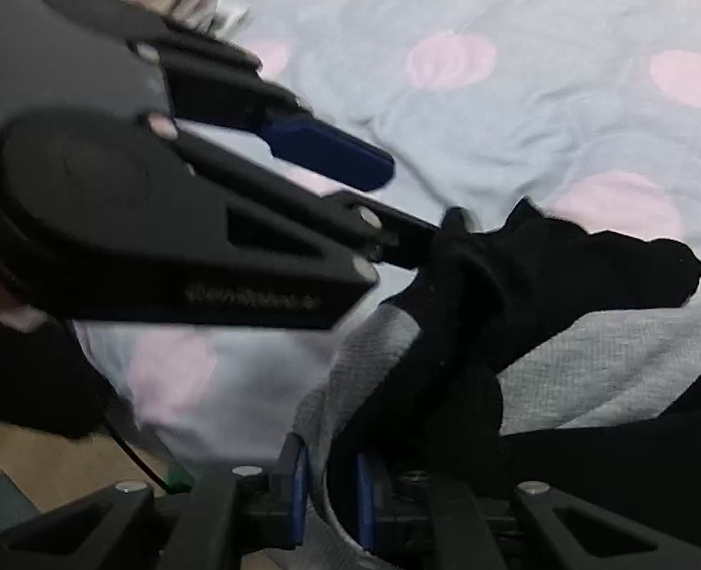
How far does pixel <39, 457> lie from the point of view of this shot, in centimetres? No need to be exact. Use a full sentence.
Along the camera's viewing axis, pixel <39, 457> is 98 cm out.
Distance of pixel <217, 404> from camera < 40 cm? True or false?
True.
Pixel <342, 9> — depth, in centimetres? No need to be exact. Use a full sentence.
The estimated depth of pixel <342, 9> from the camera is 45 cm.
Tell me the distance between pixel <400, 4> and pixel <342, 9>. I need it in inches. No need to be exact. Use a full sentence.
The straight-line distance between pixel <400, 4> and pixel <342, 9> is 2 in.
